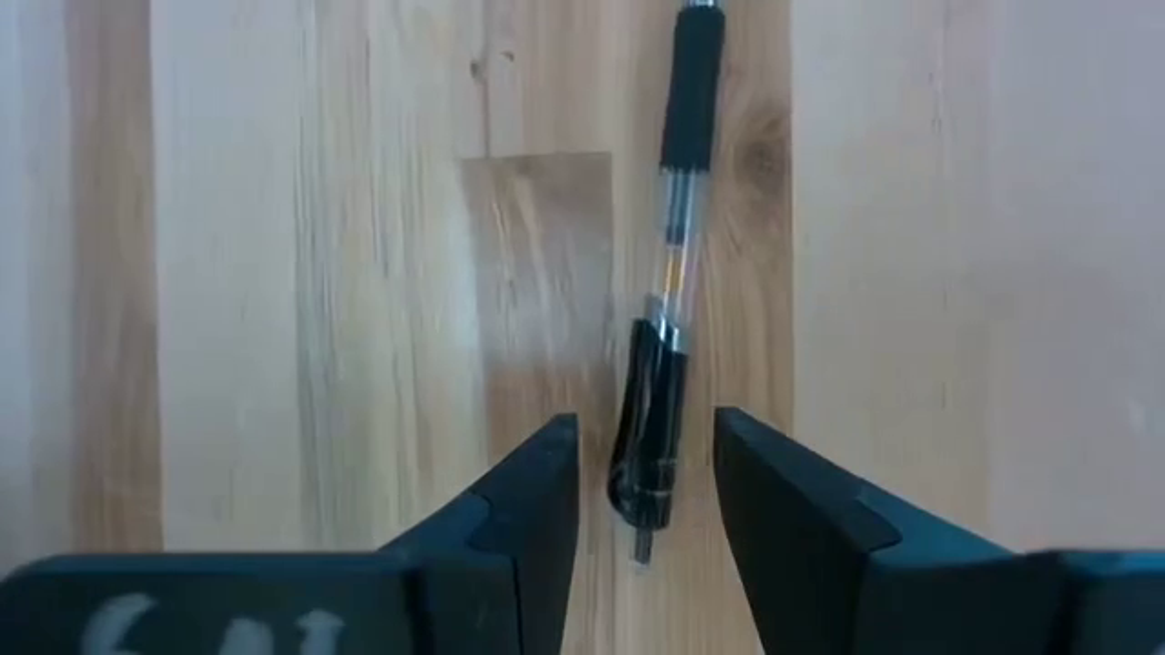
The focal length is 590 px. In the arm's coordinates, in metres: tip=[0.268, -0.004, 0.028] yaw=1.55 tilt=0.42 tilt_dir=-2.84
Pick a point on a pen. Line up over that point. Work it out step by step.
Pen: pixel (659, 341)
Going straight down, the gripper lands at: (650, 419)
Gap right in the image ≈ 0.002 m
Gap up in the image ≈ 0.019 m
Image right, in the arm's axes = (cos(yaw), sin(yaw)) = (cos(1.55), sin(1.55)) = (0.021, 1.000)
Image up, in the arm's axes = (-sin(yaw), cos(yaw)) = (-1.000, 0.021)
Move = gap right * image right + gap up * image up = 0.002 * (0.021, 1.000) + 0.019 * (-1.000, 0.021) = (-0.019, 0.002) m
Goal = tip + move = (0.268, -0.004) + (-0.019, 0.002) = (0.249, -0.002) m
Length of the move = sqrt((-0.019)^2 + 0.002^2) = 0.019 m
Lined up before the move (within 0.02 m)? 0.019 < 0.02, so yes
